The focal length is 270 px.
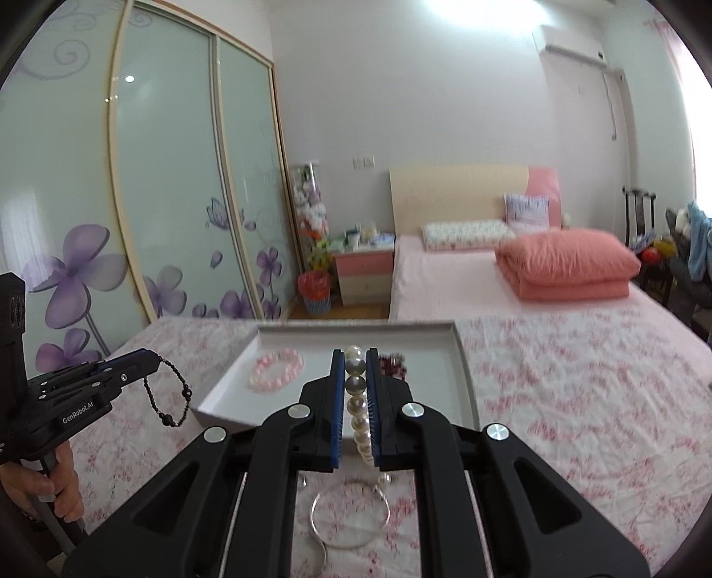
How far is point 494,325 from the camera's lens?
1.378ft

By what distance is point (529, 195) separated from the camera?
185.8 centimetres

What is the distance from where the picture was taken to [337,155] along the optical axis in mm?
2129

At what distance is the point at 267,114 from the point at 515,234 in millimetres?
2158

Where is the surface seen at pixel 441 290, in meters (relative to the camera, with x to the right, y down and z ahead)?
(0.409, 0.009, 1.272)

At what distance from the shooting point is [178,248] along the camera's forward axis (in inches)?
44.43

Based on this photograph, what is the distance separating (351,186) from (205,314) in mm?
1553

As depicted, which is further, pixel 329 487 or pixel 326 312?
pixel 326 312

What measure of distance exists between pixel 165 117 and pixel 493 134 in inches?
91.13

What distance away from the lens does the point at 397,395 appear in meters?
0.09

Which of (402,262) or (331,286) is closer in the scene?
(402,262)

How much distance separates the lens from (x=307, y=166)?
6.691 ft

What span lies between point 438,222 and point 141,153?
6.791ft

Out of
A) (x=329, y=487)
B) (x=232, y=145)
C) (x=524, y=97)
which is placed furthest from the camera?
(x=524, y=97)

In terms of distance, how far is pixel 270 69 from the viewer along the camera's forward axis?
1815 millimetres

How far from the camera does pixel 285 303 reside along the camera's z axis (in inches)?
86.12

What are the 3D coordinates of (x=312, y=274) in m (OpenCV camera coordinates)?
(-0.353, -0.112, 2.223)

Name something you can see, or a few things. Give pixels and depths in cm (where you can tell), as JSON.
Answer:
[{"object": "thin silver bangle", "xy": [349, 515]}, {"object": "floral bedspread", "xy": [578, 391], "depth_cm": 24.1}]
